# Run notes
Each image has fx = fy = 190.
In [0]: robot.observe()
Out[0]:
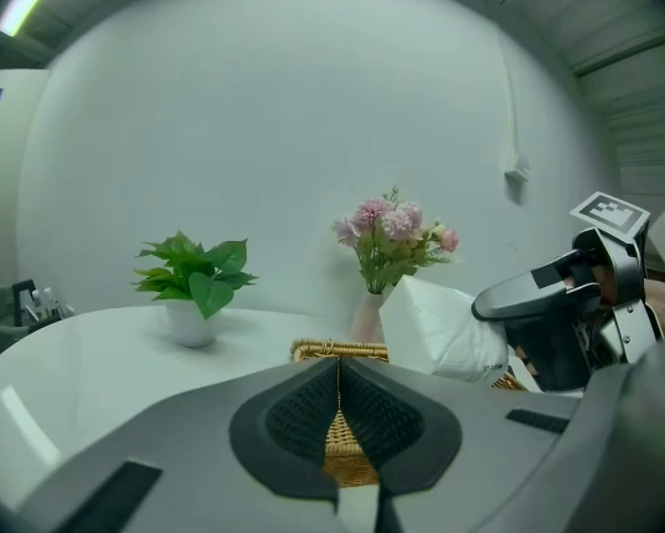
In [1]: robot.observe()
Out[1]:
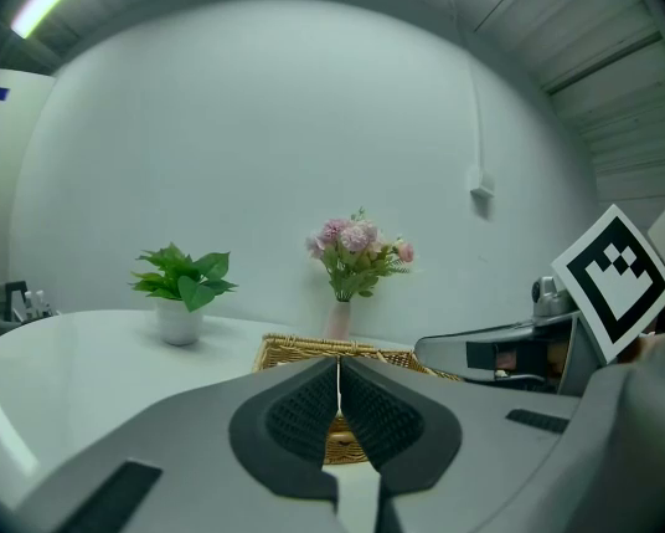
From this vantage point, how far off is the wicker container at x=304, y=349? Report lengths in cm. 26.8
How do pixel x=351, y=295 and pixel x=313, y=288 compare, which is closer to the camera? pixel x=351, y=295
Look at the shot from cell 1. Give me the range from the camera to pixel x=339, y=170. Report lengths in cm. 51.0
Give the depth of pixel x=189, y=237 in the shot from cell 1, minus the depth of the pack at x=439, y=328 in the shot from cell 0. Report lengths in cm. 33.8
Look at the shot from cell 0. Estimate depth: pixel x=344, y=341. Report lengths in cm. 40.5
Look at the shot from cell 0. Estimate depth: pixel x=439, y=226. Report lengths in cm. 34.0
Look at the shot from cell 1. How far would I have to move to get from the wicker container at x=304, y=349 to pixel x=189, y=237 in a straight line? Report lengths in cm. 47.4
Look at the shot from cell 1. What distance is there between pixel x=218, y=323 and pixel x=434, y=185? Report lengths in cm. 77.2
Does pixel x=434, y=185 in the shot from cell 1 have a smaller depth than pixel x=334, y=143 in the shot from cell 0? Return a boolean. false
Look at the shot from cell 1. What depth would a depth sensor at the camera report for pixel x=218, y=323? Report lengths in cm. 43.7
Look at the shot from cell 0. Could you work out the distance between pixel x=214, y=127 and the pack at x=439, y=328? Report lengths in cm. 62.9
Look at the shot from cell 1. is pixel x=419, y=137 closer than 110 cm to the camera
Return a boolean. true
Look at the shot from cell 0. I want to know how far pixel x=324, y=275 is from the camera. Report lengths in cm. 47.9
